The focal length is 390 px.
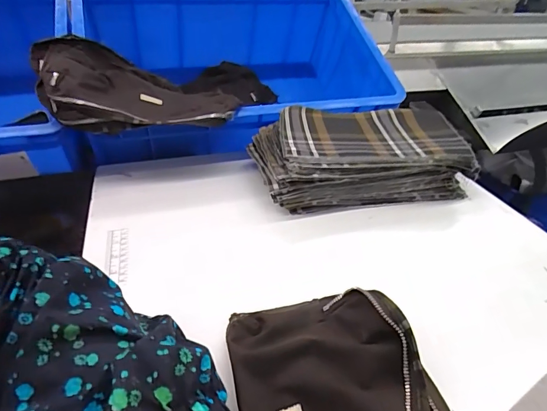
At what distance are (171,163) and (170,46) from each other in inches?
13.87

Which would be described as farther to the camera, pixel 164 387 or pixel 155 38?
pixel 155 38

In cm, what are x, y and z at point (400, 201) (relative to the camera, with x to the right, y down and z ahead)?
(17.0, -0.5, 52.6)

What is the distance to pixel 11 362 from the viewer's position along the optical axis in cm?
23.9

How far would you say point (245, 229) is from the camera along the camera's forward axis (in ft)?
1.60

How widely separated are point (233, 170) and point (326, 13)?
1.588 ft

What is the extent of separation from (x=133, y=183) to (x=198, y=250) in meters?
0.15

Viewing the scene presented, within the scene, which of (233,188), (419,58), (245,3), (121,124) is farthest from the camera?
(419,58)

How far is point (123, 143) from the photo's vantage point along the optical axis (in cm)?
57.4

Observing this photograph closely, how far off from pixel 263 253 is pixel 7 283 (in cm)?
27.7

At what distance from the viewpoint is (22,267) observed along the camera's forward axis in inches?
10.85

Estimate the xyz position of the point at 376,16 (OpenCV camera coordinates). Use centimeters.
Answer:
(51.6, -94.2, 195.2)

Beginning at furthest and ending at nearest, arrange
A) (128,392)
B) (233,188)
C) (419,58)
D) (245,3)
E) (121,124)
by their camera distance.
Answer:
(419,58) > (245,3) > (233,188) > (121,124) > (128,392)

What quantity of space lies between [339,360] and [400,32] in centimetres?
101.9

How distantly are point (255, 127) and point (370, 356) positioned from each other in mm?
414

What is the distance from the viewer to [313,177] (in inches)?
19.07

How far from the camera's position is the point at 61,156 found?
575 millimetres

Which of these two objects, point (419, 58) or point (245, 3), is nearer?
point (245, 3)

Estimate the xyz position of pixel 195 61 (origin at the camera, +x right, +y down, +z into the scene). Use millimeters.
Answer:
(-173, -317, 866)

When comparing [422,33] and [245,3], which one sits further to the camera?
[422,33]

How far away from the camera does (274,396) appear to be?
0.906 feet

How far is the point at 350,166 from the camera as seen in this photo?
1.636 ft

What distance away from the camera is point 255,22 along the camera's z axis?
2.742ft
